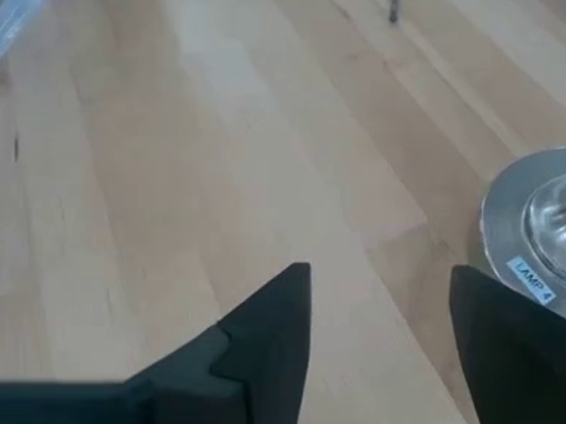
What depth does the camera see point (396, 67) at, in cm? About 38.3 cm.
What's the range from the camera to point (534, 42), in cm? I'd estimate 38.1 cm.
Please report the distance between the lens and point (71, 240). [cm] Looks like 32.9 cm.
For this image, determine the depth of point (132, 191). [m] Estimated at 0.345 m.
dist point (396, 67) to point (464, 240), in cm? I'd say 16.6 cm.
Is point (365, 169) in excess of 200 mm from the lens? Yes
